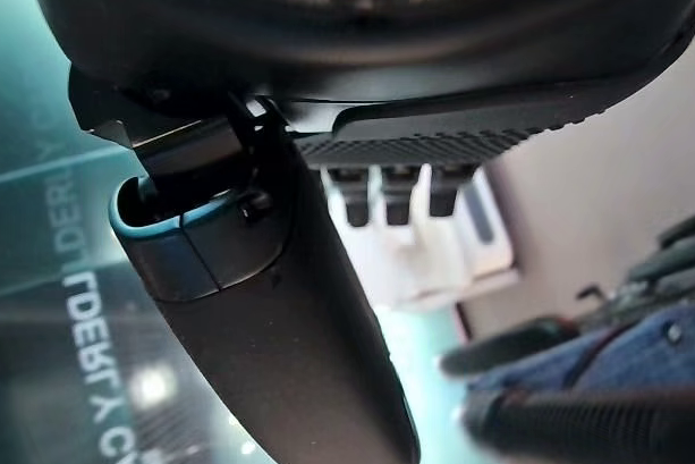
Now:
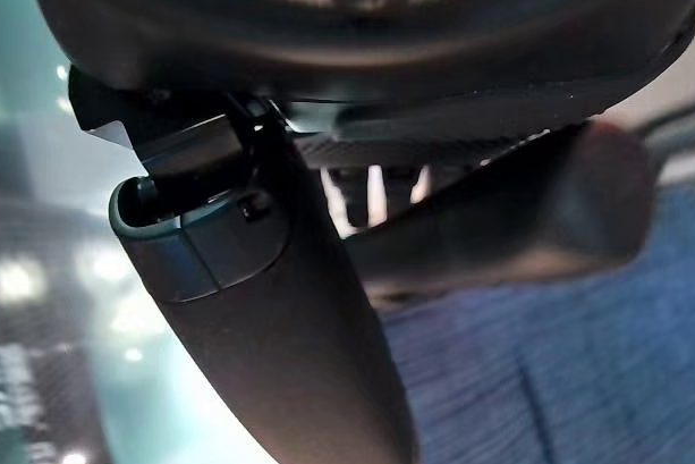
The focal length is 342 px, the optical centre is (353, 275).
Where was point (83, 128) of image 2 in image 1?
on the gripper
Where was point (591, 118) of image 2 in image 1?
on the gripper
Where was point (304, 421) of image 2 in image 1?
on the gripper
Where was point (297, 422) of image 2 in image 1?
on the gripper
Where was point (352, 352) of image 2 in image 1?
on the gripper
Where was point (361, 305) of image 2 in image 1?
on the gripper
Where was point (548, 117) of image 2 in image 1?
on the gripper
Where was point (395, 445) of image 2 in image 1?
on the gripper
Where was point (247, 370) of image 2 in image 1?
on the gripper
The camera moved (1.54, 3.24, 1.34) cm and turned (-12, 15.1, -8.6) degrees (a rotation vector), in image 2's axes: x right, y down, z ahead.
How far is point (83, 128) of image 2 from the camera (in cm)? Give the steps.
Same point in image 1: it moves with the camera, so can't triangulate
Depth by eye ≈ 5.5 cm
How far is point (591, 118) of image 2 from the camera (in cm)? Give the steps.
Same point in image 1: it moves with the camera, so can't triangulate
Depth by eye ≈ 7.3 cm
